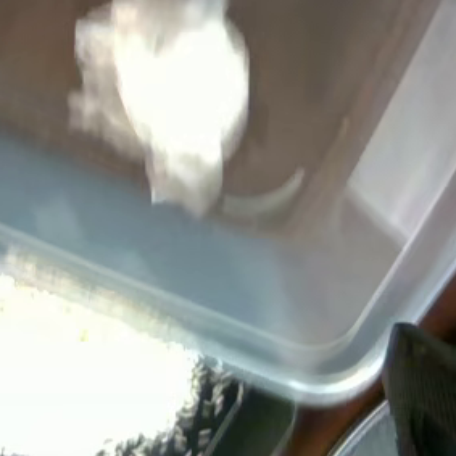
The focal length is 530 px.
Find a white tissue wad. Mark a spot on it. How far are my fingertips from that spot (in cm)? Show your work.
Where the fingertips would meet: at (162, 353), depth ≈ 9.5 cm
White tissue wad: at (160, 100), depth ≈ 21.9 cm
Forward = object depth - fingertip depth = 21.9 - 9.5 = 12.4 cm
Right of the fingertips ≈ -0.2 cm
Down from the fingertips ≈ -6.2 cm
Total distance = √(forward² + right² + down²) = √(12.4² + (-0.2)² + (-6.2)²) = 13.9 cm
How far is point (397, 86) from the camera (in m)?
0.212
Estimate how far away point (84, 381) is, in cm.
27.3
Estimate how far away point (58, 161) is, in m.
0.244
